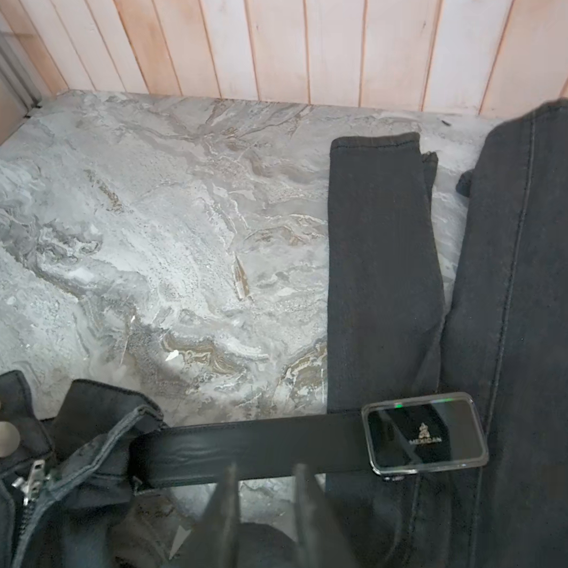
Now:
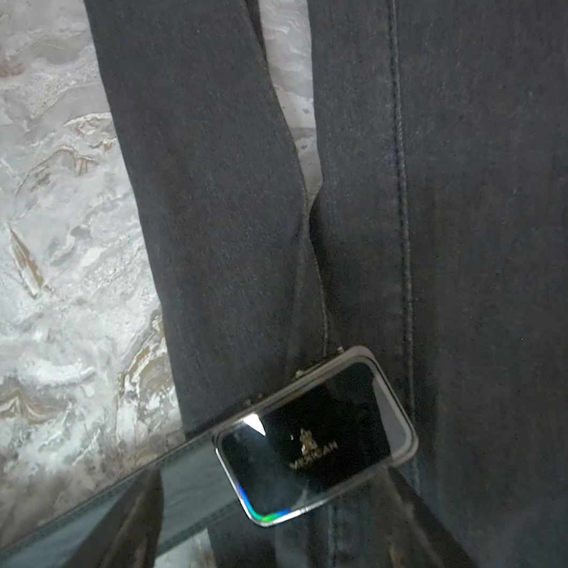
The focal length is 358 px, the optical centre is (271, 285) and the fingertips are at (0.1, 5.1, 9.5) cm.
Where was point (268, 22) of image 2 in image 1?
[435, 213]
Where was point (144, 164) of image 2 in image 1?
[345, 256]
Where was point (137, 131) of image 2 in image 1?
[343, 237]
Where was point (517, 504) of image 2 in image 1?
[544, 519]
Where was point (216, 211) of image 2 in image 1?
[379, 298]
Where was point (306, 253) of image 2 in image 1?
[437, 341]
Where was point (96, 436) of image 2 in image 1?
[258, 396]
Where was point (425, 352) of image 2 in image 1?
[500, 422]
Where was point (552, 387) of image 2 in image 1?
out of view
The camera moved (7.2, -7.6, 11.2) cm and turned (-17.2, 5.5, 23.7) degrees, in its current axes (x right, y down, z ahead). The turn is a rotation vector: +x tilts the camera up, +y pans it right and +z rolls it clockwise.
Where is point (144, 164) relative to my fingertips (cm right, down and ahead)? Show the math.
In image 1: (345, 256)
Lens distortion: small
Without the rotation = (345, 256) rotated by (17.2, -5.5, -23.7) degrees = (273, 123)
Shift in x = 273 - 144 = 129 px
Pixels from centre = 273 - 271 = 2 px
Depth = (focal length * move right - pixels from centre * move ahead) / shift = (358 * 7.2 - 2 * 11.2) / 129 = (2577.6 - 22.4) / 129 = 2555.2 / 129 = 19.8 cm
Right of the camera: about -7.0 cm
Down from the camera: about -6.2 cm
From the fingertips = (right, down, depth) - fingertips = (-7.0, -6.2, 19.8) - (0.1, 5.1, 9.5) = (-7.1, -11.3, 10.3) cm
Is that point where the fingertips would close? no
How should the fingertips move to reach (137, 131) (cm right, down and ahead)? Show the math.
In image 1: (343, 237)
Lens distortion: small
Without the rotation = (343, 237) rotated by (17.2, -5.5, -23.7) degrees = (263, 103)
Shift in x = 263 - 137 = 126 px
Pixels from centre = 263 - 271 = -8 px
Depth = (focal length * move right - pixels from centre * move ahead) / shift = (358 * 7.2 - (-8) * 11.2) / 126 = (2577.6 - (-89.6)) / 126 = 2667.2 / 126 = 21.2 cm
Right of the camera: about -7.9 cm
Down from the camera: about -8.5 cm
From the fingertips = (right, down, depth) - fingertips = (-7.9, -8.5, 21.2) - (0.1, 5.1, 9.5) = (-8.0, -13.6, 11.7) cm
Is that point where the fingertips would close? no
